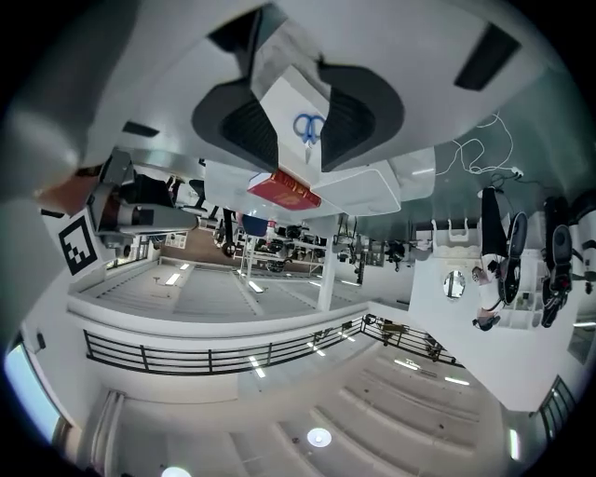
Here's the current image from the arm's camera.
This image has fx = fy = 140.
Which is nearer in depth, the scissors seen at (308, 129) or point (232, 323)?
scissors seen at (308, 129)
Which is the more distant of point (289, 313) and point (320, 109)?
point (289, 313)
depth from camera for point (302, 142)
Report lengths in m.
0.31
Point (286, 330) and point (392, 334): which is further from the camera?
point (392, 334)
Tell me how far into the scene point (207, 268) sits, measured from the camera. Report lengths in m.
5.95
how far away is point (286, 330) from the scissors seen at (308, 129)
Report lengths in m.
3.26
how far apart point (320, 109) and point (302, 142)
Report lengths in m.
0.14
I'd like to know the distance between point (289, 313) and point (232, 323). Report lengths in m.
1.28
